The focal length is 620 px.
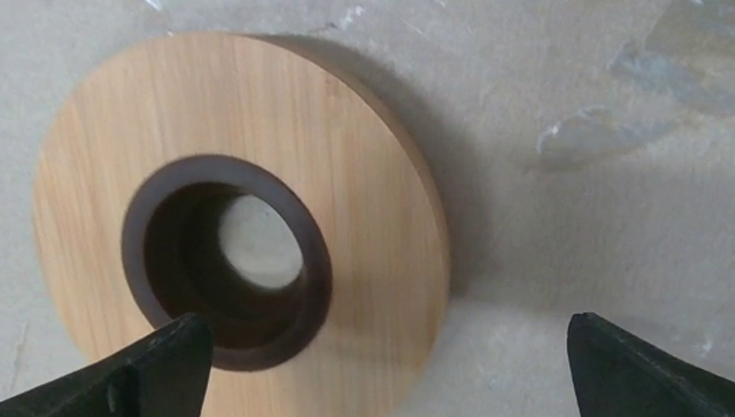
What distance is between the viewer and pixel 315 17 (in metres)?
0.169

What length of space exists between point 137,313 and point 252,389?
1.56 inches

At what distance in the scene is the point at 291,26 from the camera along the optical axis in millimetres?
172

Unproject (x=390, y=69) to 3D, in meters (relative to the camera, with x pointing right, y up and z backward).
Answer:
(0.006, 0.036, -0.167)

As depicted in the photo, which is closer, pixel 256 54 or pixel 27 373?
pixel 256 54

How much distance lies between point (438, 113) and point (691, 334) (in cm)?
9.2

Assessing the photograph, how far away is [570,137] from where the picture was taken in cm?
15.9

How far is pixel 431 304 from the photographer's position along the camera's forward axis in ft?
0.499

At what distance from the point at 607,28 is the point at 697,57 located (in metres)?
0.022

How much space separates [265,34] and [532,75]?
0.240 ft

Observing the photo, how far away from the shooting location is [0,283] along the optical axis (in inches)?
8.80

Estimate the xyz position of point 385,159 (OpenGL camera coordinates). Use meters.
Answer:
(0.004, 0.011, -0.146)

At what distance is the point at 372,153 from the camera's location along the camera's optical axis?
0.482 ft

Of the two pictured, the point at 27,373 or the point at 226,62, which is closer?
the point at 226,62

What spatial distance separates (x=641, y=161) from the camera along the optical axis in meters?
0.155

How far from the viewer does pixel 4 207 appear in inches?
8.43

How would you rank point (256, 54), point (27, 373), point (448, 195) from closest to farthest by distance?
1. point (256, 54)
2. point (448, 195)
3. point (27, 373)

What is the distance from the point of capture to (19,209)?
0.213 metres

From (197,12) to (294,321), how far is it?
90 mm

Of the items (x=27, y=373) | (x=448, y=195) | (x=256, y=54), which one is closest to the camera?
(x=256, y=54)

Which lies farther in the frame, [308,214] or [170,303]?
[170,303]

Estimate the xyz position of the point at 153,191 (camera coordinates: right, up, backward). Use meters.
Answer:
(-0.056, 0.004, -0.165)

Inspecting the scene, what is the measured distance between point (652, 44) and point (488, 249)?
2.59 inches
